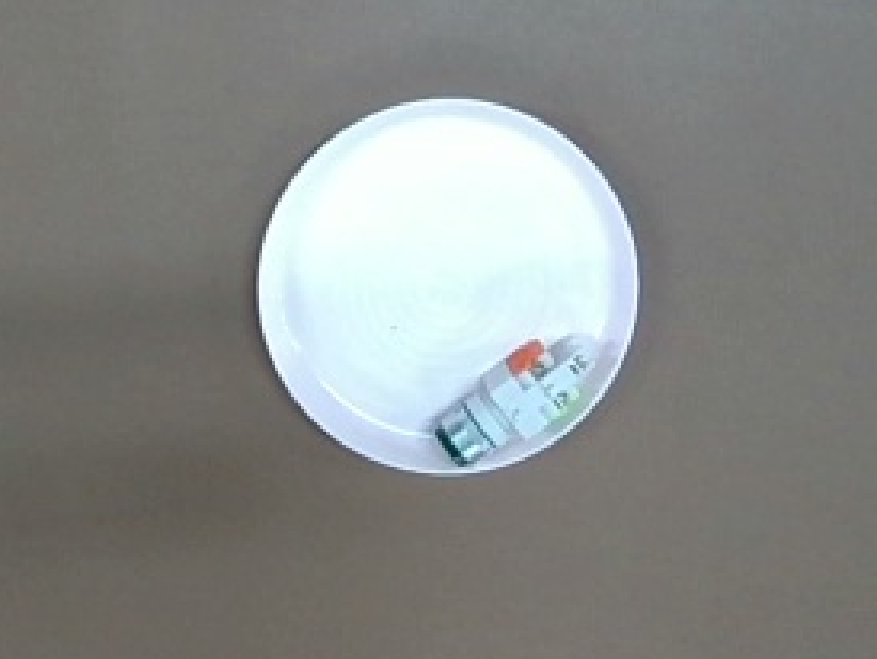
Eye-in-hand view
[request] Before I do anything, I need to know how wide the plate at (449, 235) is. Give it in metres.
[reply] 0.185 m
